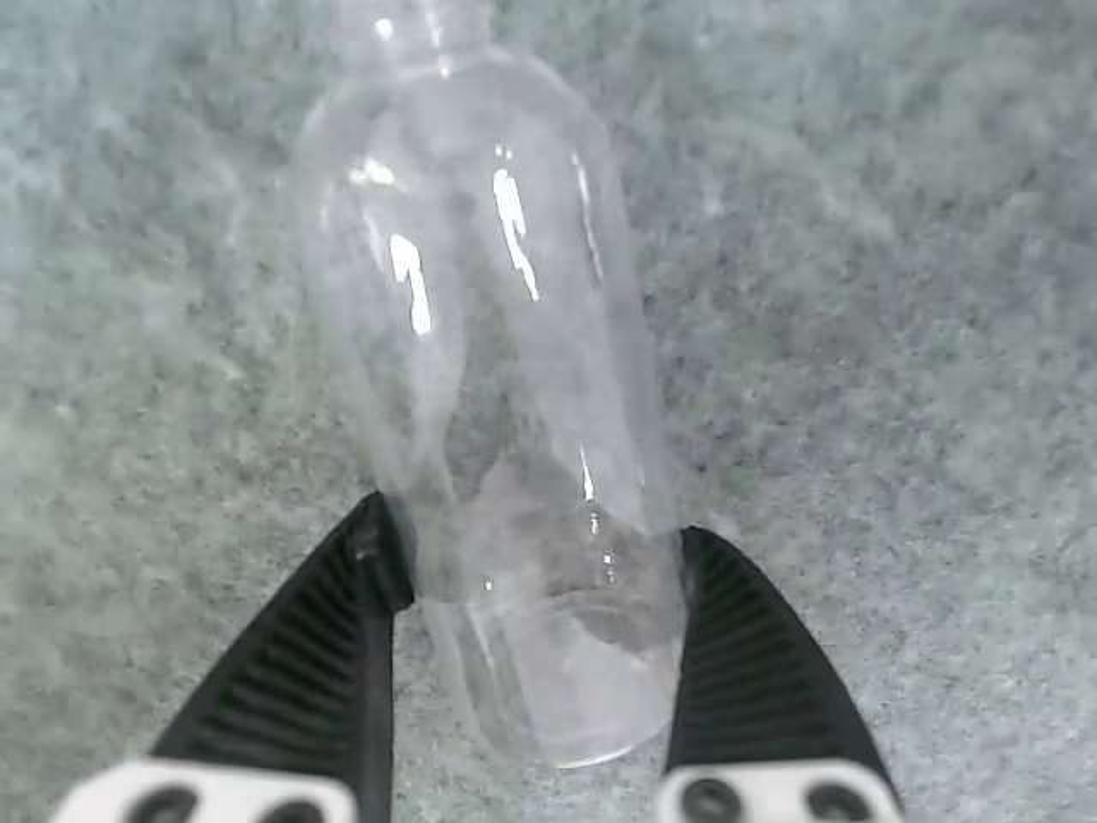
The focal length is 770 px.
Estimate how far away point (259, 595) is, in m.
0.144
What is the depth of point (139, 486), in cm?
13.5
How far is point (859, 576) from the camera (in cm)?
14.3
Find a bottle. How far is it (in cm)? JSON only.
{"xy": [473, 290], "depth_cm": 11.0}
